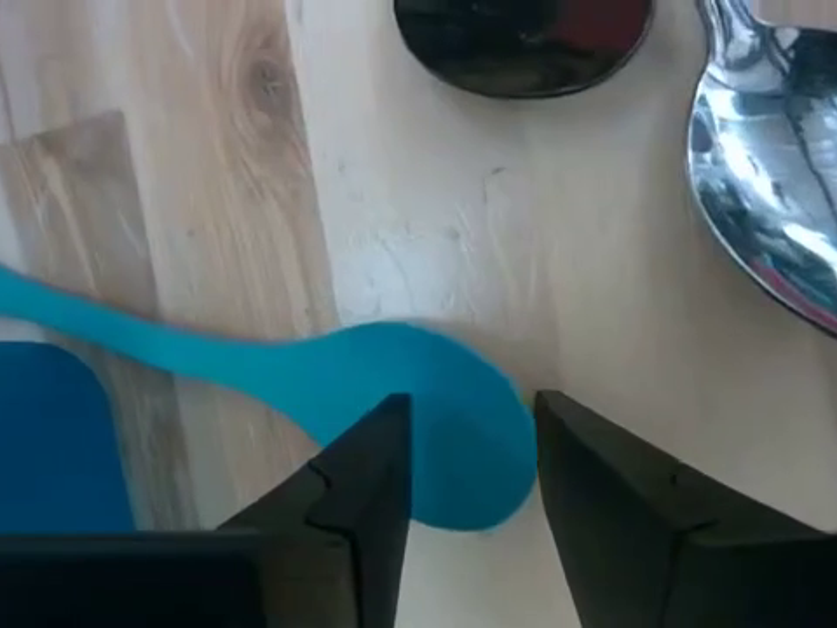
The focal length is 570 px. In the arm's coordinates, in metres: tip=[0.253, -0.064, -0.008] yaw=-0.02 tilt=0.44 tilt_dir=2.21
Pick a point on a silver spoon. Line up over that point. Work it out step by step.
Silver spoon: pixel (834, 157)
Where the gripper would land: (483, 416)
Offset right in the image ~ 0.054 m
Offset up in the image ~ 0.042 m
Image right, in the arm's axes = (cos(yaw), sin(yaw)) = (cos(-0.02), sin(-0.02)) = (1.000, -0.020)
Image up, in the arm's axes = (-sin(yaw), cos(yaw)) = (0.020, 1.000)
Move = offset right * image right + offset up * image up = 0.054 * (1.000, -0.020) + 0.042 * (0.020, 1.000) = (0.055, 0.041) m
Target = tip + move = (0.253, -0.064) + (0.055, 0.041) = (0.308, -0.023) m
Distance to move = sqrt(0.055**2 + 0.041**2) = 0.069 m
Lined up already (within 0.02 m)? 0.069 >= 0.02, so no
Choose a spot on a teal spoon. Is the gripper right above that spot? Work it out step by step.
Teal spoon: pixel (323, 377)
Where the gripper would land: (483, 416)
Offset right in the image ~ -0.033 m
Offset up in the image ~ 0.007 m
Image right, in the arm's axes = (cos(yaw), sin(yaw)) = (cos(-0.02), sin(-0.02)) = (1.000, -0.020)
Image up, in the arm's axes = (-sin(yaw), cos(yaw)) = (0.020, 1.000)
Move = offset right * image right + offset up * image up = -0.033 * (1.000, -0.020) + 0.007 * (0.020, 1.000) = (-0.033, 0.008) m
Target = tip + move = (0.253, -0.064) + (-0.033, 0.008) = (0.220, -0.056) m
Distance to move = sqrt((-0.033)**2 + 0.008**2) = 0.034 m
Lined up (within 0.02 m)? 0.034 >= 0.02, so no
